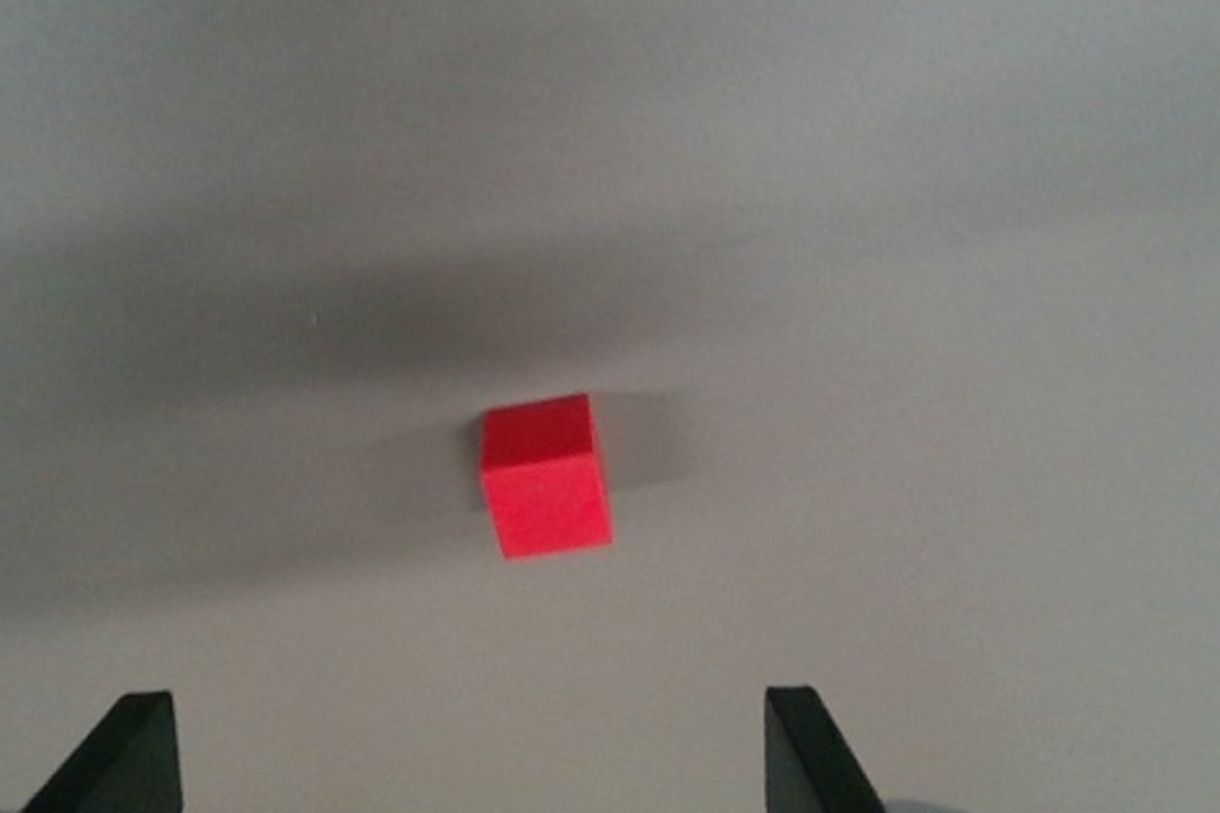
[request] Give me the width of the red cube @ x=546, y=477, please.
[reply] 3.7 cm.
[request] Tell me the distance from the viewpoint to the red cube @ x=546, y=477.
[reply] 29.7 cm.
